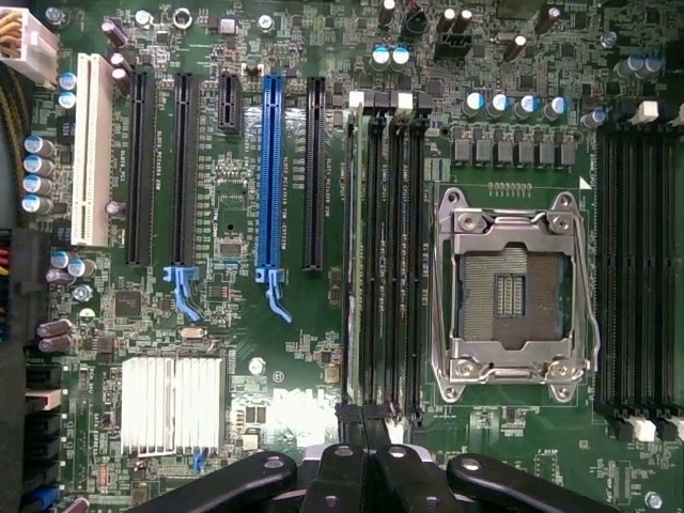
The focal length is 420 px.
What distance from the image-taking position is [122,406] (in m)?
0.187

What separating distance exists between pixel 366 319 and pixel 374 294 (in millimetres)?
12

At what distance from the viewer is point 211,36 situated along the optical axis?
0.203 meters

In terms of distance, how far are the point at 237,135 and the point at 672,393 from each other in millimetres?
247

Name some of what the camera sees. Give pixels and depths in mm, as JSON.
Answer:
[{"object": "thin strip", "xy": [374, 246], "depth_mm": 202}]

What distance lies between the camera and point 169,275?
18.5cm

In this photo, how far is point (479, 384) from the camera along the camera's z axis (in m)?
0.203

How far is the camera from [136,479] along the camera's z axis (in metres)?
0.197

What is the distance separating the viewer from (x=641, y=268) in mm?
205

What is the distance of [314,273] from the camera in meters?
0.202

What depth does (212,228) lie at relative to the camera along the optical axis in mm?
201

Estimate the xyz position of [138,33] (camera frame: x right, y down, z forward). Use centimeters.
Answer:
(-9.8, -11.0, 20.2)

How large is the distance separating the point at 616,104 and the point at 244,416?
238 millimetres

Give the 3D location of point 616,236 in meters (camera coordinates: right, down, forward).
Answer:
(0.137, -0.012, 0.208)

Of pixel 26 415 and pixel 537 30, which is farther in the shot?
pixel 537 30

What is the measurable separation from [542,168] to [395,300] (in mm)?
98
